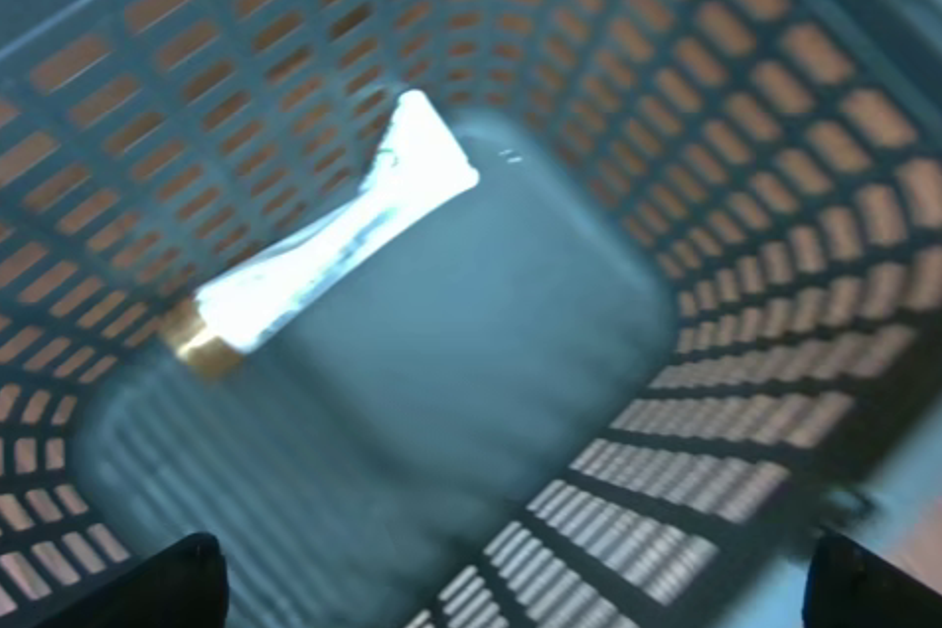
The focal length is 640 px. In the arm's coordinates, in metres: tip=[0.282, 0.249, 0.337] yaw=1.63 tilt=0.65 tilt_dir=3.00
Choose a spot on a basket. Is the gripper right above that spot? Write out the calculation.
Basket: at (676, 360)
Going straight down, the gripper lands at: (430, 485)
Offset right in the image ≈ 0.153 m
Offset up in the image ≈ 0.079 m
Image right, in the arm's axes = (cos(yaw), sin(yaw)) = (cos(1.63), sin(1.63)) = (-0.059, 0.998)
Image up, in the arm's axes = (-sin(yaw), cos(yaw)) = (-0.998, -0.059)
Move = offset right × image right + offset up × image up = 0.153 × (-0.059, 0.998) + 0.079 × (-0.998, -0.059) = (-0.088, 0.148) m
Goal = tip + move = (0.282, 0.249) + (-0.088, 0.148) = (0.194, 0.397) m
Length of the move = √((-0.088)² + 0.148²) = 0.172 m
Lined up (within 0.02 m)? 0.172 ≥ 0.02, so no
